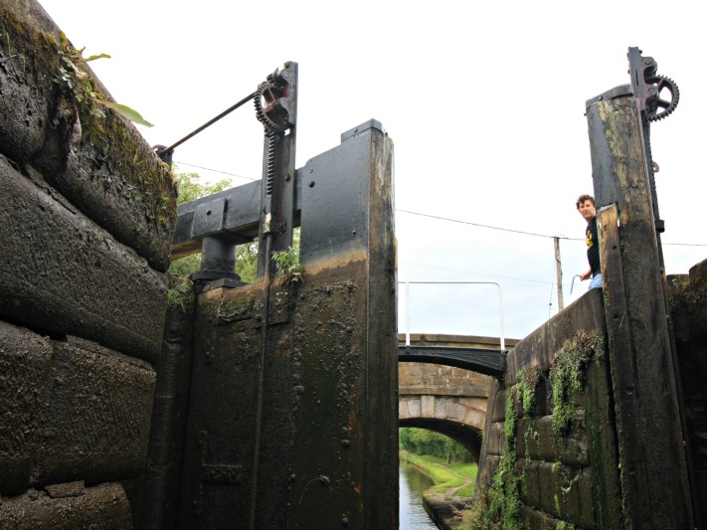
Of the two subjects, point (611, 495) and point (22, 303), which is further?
point (611, 495)

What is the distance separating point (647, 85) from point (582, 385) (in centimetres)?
291

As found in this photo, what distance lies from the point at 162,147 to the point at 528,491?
528 centimetres

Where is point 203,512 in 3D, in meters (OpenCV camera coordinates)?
(-1.13, 1.86, 4.38)

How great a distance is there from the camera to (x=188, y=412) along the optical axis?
4.73 m

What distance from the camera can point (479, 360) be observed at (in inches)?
428

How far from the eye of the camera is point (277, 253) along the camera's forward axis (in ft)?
14.7

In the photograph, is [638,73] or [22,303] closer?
[22,303]

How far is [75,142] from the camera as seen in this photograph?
2.46 m

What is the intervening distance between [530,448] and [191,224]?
14.2ft

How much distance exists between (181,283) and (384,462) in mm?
2507

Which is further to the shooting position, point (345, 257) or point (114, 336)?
point (345, 257)

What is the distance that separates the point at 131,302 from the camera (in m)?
2.89

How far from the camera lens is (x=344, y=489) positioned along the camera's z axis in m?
3.62

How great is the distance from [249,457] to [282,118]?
8.87 feet

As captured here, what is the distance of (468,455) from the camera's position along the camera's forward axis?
110 ft

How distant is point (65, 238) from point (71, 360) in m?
0.49

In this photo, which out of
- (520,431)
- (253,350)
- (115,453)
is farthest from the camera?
(520,431)

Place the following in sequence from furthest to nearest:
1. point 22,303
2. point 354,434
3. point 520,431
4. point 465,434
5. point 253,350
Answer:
1. point 465,434
2. point 520,431
3. point 253,350
4. point 354,434
5. point 22,303

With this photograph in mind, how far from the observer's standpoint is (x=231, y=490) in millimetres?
4269

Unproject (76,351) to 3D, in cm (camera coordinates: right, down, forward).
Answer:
(-114, 36, 241)

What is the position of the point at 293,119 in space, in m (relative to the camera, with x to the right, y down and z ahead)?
(-0.50, -1.22, 4.91)

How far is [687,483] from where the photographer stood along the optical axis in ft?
12.7
